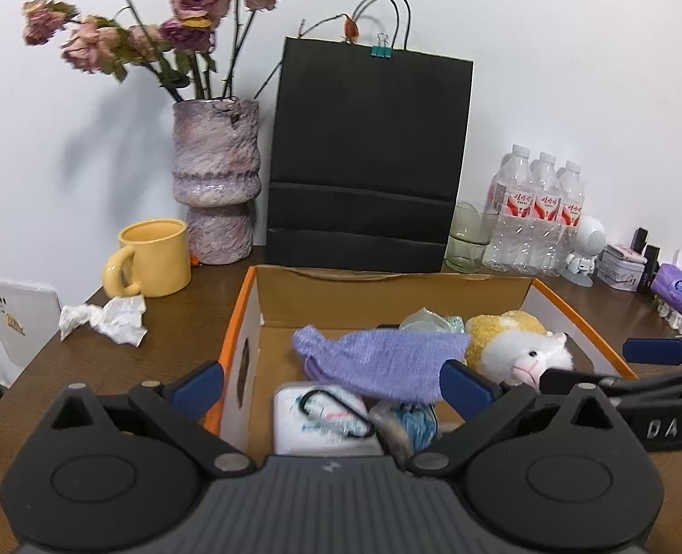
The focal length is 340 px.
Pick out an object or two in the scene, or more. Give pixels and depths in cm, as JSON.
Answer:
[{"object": "black carabiner", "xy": [320, 411], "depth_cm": 20.7}, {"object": "open cardboard box", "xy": [393, 289], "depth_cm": 35.1}, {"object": "black paper bag", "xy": [366, 157], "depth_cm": 42.4}, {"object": "yellow mug", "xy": [152, 257], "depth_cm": 36.5}, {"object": "vase", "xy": [215, 184], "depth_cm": 42.0}, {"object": "crumpled tissue", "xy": [106, 316], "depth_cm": 30.8}]

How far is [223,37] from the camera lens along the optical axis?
1.394 ft

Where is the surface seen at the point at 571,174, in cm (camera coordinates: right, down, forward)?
(43.0, -19.0, 50.6)

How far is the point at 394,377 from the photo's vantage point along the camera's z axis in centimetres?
21.7

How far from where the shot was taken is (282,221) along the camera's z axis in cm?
45.3

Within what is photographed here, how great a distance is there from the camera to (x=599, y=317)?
446 mm

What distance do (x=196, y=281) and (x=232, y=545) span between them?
440 mm

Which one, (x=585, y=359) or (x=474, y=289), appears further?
(x=474, y=289)

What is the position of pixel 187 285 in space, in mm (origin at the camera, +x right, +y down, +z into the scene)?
(-206, 11, 422)

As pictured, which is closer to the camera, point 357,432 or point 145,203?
point 357,432

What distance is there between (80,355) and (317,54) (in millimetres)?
451

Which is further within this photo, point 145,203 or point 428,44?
point 145,203

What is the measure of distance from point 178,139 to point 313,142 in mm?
187

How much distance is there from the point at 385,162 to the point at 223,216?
23.6 cm

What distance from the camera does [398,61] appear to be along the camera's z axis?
37.5 cm

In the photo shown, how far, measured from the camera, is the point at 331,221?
45.7 cm

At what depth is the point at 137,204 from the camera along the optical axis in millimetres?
546

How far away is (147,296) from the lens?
0.39 meters
